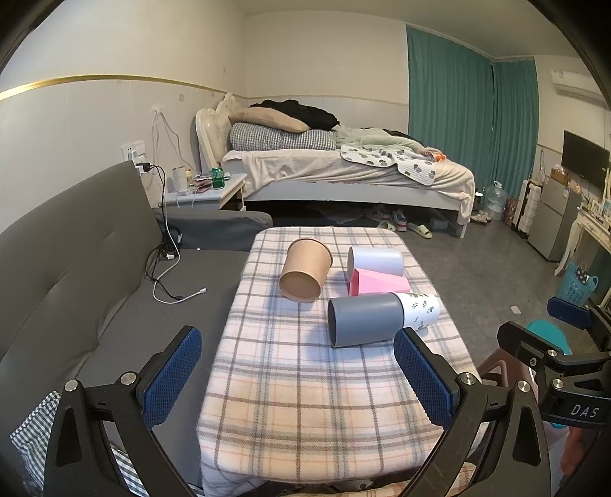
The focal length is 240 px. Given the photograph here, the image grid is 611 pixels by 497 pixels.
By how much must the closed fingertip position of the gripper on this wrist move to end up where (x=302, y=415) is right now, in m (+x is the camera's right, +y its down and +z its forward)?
(0.007, 0.151, 0.110)

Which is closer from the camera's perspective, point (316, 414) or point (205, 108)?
point (316, 414)

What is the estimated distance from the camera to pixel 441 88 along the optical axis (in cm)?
211.4

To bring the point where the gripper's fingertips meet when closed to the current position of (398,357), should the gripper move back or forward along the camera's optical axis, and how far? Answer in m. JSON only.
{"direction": "back", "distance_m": 0.030}

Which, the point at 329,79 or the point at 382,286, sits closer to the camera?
the point at 382,286

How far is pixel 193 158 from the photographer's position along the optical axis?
143.7 cm

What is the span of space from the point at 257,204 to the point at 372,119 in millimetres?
1948

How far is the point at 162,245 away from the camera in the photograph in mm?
918

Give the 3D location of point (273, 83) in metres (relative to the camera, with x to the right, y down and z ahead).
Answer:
(-0.297, -2.243, 2.334)

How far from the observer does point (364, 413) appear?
0.24m

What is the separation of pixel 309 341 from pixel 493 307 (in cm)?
132.3

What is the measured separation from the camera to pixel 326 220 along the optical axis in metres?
1.91

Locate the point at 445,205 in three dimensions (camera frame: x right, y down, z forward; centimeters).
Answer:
(116.1, -43.6, 152.8)

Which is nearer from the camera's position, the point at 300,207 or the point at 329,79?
the point at 300,207

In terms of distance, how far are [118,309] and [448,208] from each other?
211.4 centimetres

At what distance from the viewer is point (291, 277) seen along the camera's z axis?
0.38 meters

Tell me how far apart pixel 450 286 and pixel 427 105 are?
105.47 inches

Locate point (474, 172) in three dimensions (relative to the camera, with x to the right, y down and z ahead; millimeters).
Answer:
(2769, -1387, 2677)

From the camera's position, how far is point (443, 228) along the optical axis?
5.943 ft

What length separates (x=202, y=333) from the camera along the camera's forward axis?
598 millimetres

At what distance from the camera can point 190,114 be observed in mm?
1281

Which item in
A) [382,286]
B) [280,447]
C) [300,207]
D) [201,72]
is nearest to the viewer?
[280,447]

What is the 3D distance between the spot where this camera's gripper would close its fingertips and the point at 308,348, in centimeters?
21.9

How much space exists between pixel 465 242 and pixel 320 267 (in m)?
1.87

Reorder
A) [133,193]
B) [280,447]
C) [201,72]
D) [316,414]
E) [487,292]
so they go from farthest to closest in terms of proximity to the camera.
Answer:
[201,72], [487,292], [133,193], [316,414], [280,447]

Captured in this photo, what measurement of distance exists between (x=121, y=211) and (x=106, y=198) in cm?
8.7

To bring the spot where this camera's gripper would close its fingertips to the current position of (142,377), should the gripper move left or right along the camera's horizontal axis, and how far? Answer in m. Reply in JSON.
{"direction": "left", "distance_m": 0.055}
